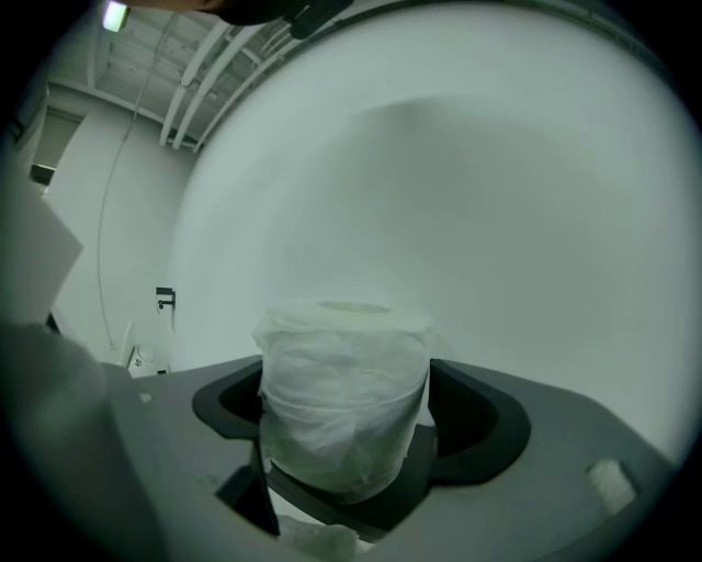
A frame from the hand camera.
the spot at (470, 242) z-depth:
11.7 cm
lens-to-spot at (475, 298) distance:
11.2 cm
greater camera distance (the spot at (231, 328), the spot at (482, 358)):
The spot at (231, 328)
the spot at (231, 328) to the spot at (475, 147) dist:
43.3 cm
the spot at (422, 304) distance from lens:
12.9 cm
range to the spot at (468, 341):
11.0 cm
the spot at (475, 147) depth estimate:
11.7 cm
